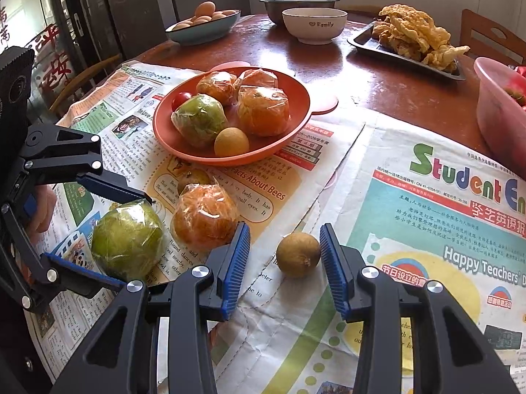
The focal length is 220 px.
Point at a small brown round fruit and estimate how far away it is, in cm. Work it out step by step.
Pixel: (298, 250)
Endpoints: (276, 255), (320, 255)
Apparent span = 320 - 276 = 44 px
Actual span ~ 2.2 cm
Distance from the camera = focal length * actual span / apparent span = 220 * 2.2 / 44 = 11.0 cm
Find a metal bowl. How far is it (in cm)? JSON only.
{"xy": [275, 5], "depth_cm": 38.0}
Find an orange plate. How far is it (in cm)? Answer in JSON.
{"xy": [163, 132], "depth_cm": 17.6}
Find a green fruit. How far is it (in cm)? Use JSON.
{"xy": [129, 239], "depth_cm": 9.7}
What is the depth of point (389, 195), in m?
0.142
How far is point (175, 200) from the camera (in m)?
0.151
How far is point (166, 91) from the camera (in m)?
0.259
